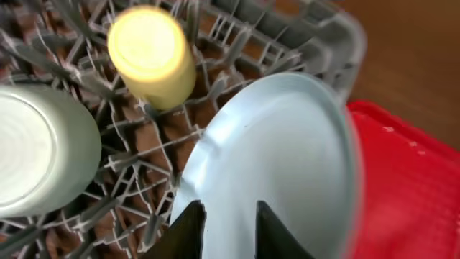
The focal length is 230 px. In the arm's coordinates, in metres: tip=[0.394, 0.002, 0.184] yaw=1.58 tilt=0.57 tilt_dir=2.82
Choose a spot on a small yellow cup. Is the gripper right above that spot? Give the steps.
Small yellow cup: pixel (150, 53)
Spot straight below the gripper: (198, 173)
Offset right in the picture ≈ -0.044 m
Offset up in the picture ≈ 0.095 m
Picture right, in the arm's axes = (cos(yaw), sin(yaw)) = (cos(1.58), sin(1.58)) = (-0.009, 1.000)
Picture up, in the arm's axes = (-sin(yaw), cos(yaw)) = (-1.000, -0.009)
Move = offset right × picture right + offset up × picture up = -0.044 × (-0.009, 1.000) + 0.095 × (-1.000, -0.009) = (-0.095, -0.045) m
New position = tip + move = (0.394, 0.002) + (-0.095, -0.045) = (0.299, -0.043) m
Length of the move = √((-0.095)² + (-0.045)²) = 0.105 m
Lined up (within 0.02 m)? 0.105 ≥ 0.02, so no
